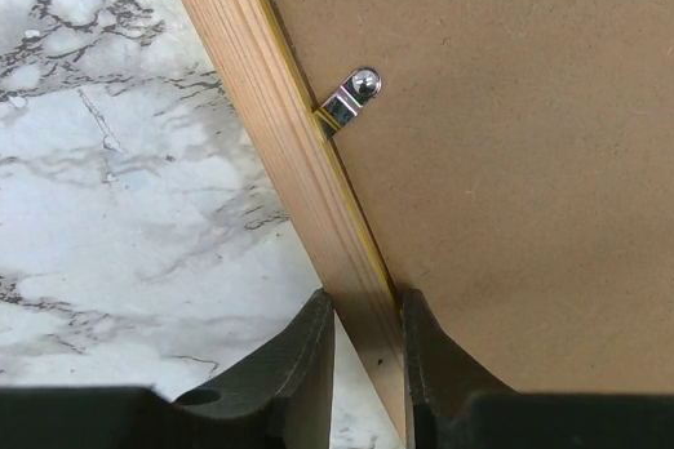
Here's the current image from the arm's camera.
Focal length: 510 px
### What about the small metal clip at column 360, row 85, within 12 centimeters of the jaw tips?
Yes

